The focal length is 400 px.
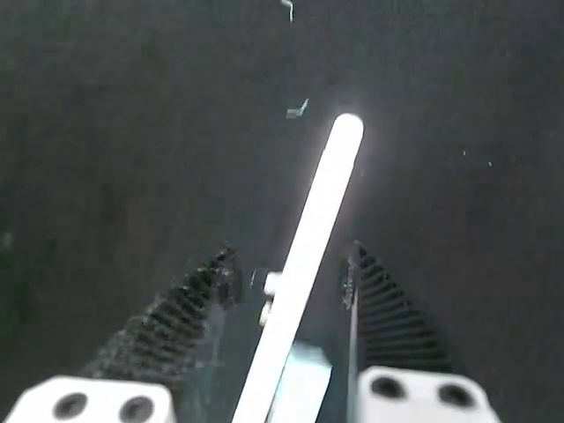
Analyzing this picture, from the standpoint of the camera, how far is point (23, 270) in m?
0.15

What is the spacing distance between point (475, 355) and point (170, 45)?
17.3 centimetres

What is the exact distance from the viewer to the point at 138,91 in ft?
0.48

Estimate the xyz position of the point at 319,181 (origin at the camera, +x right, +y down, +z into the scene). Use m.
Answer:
(0.016, -0.009, 0.149)

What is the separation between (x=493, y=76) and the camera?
0.15 metres

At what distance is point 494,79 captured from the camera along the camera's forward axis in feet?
0.50

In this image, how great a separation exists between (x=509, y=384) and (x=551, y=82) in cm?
12.6

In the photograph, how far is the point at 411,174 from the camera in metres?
0.15

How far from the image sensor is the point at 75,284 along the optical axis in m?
0.15

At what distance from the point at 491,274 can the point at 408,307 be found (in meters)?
0.08

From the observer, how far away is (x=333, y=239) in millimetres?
158

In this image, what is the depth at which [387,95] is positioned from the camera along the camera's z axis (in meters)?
0.15

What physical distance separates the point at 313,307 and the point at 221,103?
0.09 m

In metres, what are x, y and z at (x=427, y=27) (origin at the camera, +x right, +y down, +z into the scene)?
(0.055, -0.065, 0.148)

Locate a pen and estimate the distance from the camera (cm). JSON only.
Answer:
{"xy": [326, 194], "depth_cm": 14.8}
